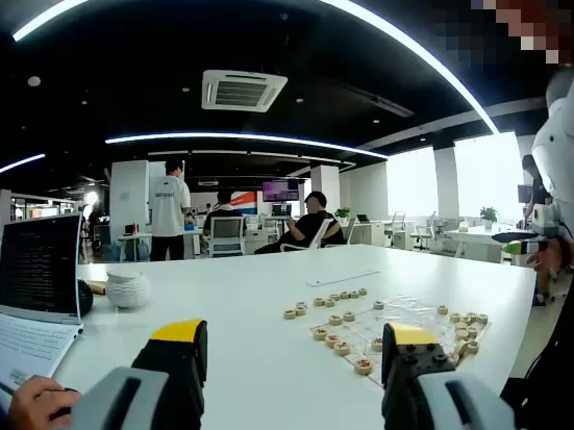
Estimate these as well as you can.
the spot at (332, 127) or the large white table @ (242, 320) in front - The large white table @ (242, 320)
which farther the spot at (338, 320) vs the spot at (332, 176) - The spot at (332, 176)
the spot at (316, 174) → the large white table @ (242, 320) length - 5.98 m
